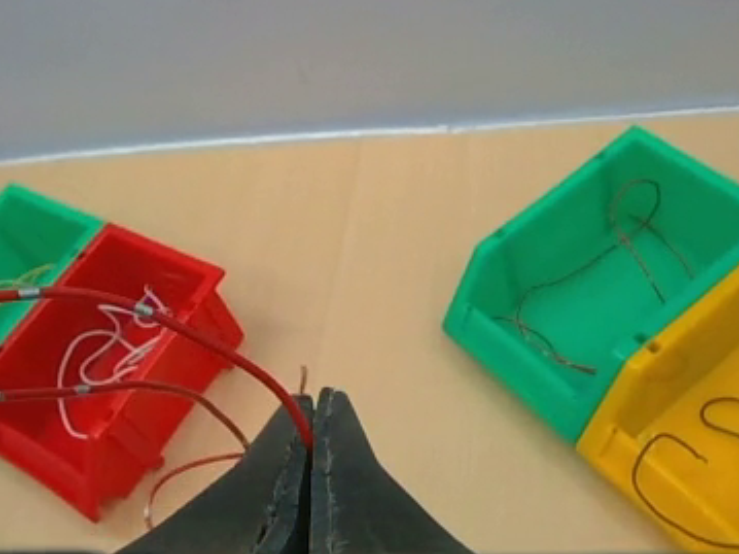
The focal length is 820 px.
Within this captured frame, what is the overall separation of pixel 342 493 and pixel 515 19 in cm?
58.6

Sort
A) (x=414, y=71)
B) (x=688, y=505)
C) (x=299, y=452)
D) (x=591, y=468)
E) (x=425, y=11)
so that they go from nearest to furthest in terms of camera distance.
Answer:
(x=299, y=452) < (x=688, y=505) < (x=591, y=468) < (x=425, y=11) < (x=414, y=71)

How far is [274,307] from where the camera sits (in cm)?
62.2

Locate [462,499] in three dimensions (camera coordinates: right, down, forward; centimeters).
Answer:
(5.7, 13.7, 49.7)

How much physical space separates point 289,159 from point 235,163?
5.1 cm

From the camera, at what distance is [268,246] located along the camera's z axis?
26.14 inches

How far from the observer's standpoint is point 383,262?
0.627m

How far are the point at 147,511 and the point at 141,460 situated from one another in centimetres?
3.5

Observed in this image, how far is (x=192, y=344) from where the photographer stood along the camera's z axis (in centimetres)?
54.8

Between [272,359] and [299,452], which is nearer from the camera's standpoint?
[299,452]

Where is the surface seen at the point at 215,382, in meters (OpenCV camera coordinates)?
(-0.113, 0.077, 0.589)

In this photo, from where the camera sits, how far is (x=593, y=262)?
0.580 metres

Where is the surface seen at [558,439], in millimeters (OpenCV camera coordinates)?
(118, 102, 508)

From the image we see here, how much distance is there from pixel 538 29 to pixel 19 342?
1.469 ft

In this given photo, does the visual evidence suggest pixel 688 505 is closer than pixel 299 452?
No

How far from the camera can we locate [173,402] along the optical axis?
55.7 cm

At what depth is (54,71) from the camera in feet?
2.377

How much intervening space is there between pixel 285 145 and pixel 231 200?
7.5 centimetres

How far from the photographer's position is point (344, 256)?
638 mm

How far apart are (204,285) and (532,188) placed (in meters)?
0.267

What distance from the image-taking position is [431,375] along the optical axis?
55.5cm

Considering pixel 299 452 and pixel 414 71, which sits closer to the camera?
pixel 299 452

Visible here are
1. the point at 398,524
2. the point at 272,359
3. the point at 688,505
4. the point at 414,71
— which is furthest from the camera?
the point at 414,71
